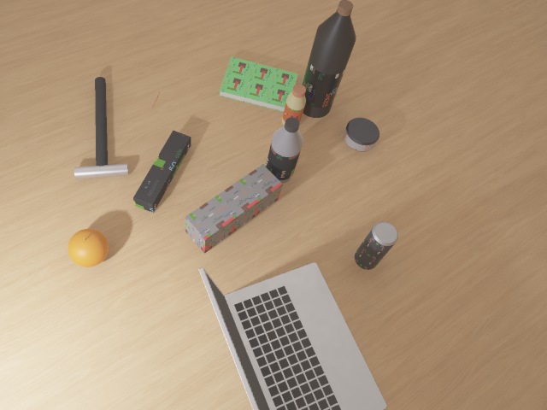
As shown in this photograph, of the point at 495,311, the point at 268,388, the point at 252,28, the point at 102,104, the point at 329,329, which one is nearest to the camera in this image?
the point at 268,388

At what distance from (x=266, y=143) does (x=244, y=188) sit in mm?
195

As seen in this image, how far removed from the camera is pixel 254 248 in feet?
3.505

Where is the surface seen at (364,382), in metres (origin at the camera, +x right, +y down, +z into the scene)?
(0.174, 0.339, 0.952)

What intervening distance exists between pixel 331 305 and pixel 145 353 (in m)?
0.374

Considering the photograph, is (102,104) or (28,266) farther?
(102,104)

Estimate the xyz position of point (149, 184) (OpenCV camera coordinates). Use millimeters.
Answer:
(-266, -45, 1067)

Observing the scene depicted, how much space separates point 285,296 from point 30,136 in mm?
676

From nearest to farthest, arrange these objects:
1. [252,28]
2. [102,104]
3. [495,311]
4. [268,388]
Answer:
[268,388] → [495,311] → [102,104] → [252,28]

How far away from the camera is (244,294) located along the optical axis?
1.003m

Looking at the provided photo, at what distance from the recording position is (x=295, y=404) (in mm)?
914

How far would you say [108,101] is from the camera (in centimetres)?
120.2

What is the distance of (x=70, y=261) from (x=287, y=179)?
19.53 inches

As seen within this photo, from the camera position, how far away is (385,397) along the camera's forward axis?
3.133ft

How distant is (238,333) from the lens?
944 millimetres

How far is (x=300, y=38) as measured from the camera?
4.596ft

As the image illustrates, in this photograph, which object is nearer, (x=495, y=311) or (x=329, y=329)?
(x=329, y=329)

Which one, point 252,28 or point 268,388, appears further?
point 252,28

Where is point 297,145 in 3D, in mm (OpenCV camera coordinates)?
(51, -125, 1047)

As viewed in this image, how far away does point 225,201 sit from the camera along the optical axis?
1.035 m

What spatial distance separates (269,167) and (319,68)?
251 millimetres

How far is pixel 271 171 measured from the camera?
1127 millimetres

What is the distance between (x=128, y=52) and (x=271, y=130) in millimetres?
428
